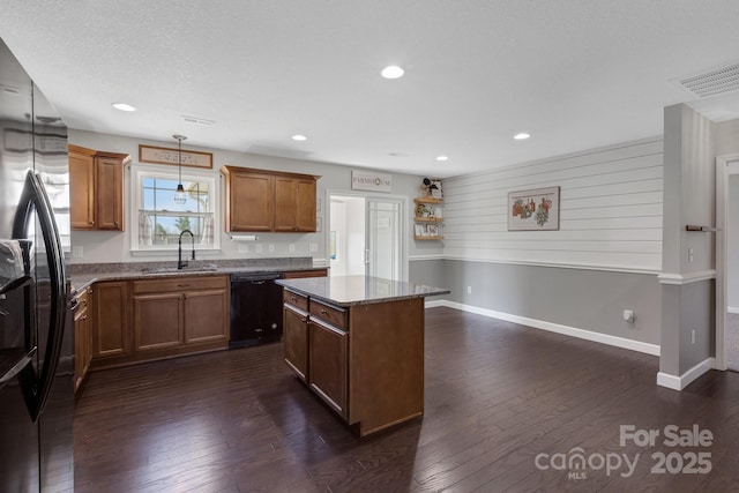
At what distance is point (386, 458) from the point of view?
212 centimetres

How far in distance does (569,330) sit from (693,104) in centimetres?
293

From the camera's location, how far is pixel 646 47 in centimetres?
218

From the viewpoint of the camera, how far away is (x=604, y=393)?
2.99 metres

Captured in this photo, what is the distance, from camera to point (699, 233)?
3.34 meters

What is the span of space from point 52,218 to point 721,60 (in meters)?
3.77

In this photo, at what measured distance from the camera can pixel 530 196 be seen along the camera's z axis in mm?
5270

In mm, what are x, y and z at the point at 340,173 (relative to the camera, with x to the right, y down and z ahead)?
(-473, -1170, 5617)

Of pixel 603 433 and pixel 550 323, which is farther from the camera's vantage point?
pixel 550 323

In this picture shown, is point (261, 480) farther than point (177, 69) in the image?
No

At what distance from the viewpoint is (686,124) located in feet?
10.1

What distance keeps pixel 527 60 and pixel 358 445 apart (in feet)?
9.08

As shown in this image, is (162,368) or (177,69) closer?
(177,69)

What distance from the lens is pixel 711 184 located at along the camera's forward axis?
11.4 ft

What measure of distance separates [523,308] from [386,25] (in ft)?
15.2

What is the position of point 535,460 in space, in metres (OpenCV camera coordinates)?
(1.00, 1.29, 2.11)

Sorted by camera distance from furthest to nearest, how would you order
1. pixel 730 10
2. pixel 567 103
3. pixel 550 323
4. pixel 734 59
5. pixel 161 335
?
pixel 550 323 > pixel 161 335 > pixel 567 103 > pixel 734 59 > pixel 730 10

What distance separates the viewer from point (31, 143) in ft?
3.71

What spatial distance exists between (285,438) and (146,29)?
2663 mm

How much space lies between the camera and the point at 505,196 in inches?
222

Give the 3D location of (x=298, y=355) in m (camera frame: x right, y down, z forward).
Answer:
(-0.62, 0.95, 3.05)

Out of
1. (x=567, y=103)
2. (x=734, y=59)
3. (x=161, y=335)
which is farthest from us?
(x=161, y=335)

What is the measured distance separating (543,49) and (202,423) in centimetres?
342
